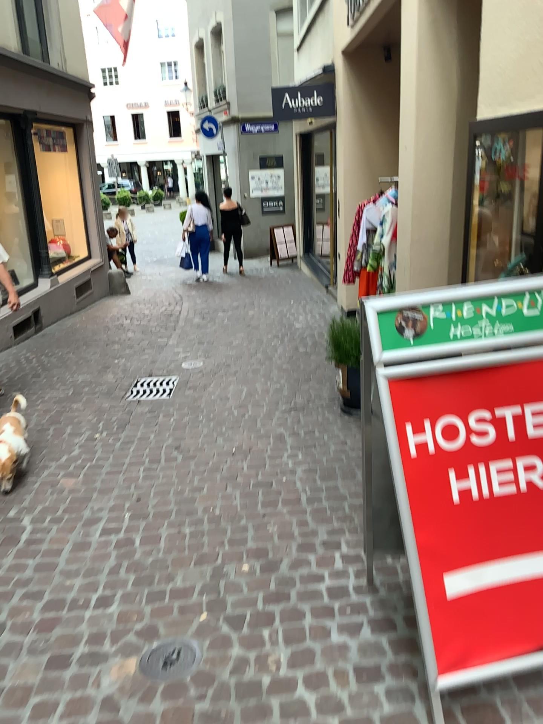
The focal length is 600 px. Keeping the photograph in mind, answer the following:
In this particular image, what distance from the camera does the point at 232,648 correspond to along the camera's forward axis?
6.59 feet

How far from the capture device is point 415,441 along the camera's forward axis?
1736mm

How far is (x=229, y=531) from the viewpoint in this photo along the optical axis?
8.91 ft

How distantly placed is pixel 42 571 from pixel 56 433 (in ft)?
5.16

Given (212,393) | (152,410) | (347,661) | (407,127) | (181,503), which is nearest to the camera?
(347,661)

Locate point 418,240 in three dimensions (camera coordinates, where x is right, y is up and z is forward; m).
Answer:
(0.91, 0.70, 3.69)

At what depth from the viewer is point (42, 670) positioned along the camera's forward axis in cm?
198

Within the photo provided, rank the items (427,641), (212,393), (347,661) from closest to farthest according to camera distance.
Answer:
(427,641), (347,661), (212,393)

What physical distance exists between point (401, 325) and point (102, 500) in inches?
79.5

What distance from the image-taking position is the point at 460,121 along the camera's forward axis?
2.70m

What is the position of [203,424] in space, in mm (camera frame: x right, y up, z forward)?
(-446, -469, 4016)

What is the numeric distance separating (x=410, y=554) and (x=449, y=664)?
339mm

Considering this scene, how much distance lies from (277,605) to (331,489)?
920 mm

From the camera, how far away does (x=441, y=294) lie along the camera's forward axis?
1740 millimetres

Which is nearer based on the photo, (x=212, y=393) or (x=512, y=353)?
(x=512, y=353)

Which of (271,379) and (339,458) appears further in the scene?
(271,379)

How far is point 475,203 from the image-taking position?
103 inches

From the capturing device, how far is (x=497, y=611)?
5.74 feet

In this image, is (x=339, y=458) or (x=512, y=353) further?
(x=339, y=458)

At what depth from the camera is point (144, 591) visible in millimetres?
2348

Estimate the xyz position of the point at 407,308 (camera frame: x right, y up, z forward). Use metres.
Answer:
(0.39, 0.13, 1.73)

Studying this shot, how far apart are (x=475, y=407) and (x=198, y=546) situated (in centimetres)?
143

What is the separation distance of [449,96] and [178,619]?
3.01 m
